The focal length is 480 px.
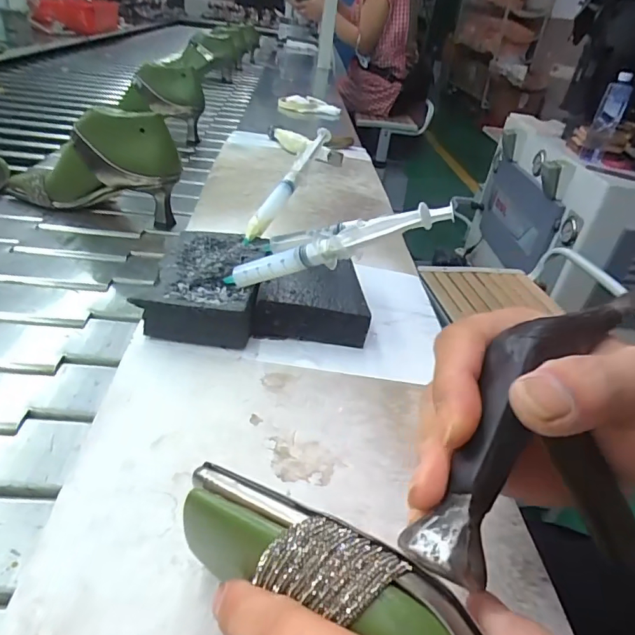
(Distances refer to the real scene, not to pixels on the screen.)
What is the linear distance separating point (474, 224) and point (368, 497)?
6.399ft

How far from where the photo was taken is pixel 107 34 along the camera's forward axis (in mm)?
2141

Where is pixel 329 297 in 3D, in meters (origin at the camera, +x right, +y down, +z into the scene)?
(0.010, -0.016, 0.373)

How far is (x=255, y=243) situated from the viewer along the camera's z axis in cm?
42.6

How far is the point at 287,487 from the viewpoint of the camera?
26.4cm

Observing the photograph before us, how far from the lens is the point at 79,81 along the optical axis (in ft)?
4.762

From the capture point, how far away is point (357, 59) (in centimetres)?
216.1

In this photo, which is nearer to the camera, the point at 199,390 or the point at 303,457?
the point at 303,457

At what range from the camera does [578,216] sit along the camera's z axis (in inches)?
50.94

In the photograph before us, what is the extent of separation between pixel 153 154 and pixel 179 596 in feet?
1.644

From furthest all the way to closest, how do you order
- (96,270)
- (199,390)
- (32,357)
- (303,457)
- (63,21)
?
(63,21)
(96,270)
(32,357)
(199,390)
(303,457)

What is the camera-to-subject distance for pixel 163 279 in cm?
35.9

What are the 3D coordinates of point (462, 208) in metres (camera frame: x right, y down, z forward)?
(0.784, -0.591, 2.575)

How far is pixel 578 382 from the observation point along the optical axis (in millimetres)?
156

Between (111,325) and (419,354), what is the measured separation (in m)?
0.283

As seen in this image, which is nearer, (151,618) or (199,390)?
(151,618)

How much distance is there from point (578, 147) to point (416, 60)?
1.123 metres

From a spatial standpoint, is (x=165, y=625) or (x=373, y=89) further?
(x=373, y=89)

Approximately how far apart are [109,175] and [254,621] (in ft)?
1.877

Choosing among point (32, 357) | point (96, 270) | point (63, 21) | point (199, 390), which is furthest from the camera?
point (63, 21)

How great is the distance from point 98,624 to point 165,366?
0.533 feet

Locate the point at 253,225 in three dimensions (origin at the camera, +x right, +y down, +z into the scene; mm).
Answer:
(-58, -83, 431)

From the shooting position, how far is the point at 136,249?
1.869 feet
